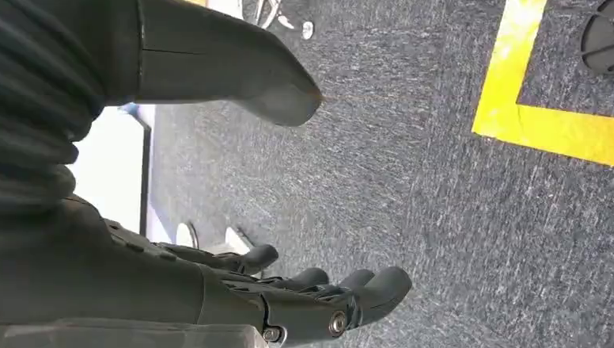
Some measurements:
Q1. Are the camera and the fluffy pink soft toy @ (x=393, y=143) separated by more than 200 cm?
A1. Not in this picture

Q2. Estimate the distance from the camera to the spot at pixel (x=509, y=184). In cm, please. Number only.
A2. 53.6

Q3. Point to a carpeted floor, then give the depth in cm.
A3. (x=452, y=218), 62.1 cm

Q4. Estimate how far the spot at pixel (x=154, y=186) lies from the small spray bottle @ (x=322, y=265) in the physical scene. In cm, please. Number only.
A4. Not in the image

